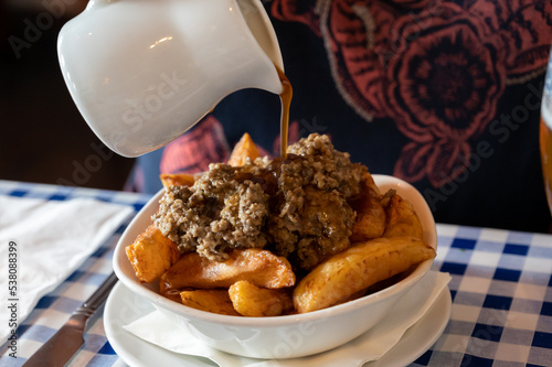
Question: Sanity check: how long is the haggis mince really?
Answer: 11.3 centimetres

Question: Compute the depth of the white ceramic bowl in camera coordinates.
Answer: 45.6 centimetres

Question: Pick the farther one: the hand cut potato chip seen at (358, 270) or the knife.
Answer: the knife

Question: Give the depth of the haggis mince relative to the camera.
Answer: 50.8 centimetres

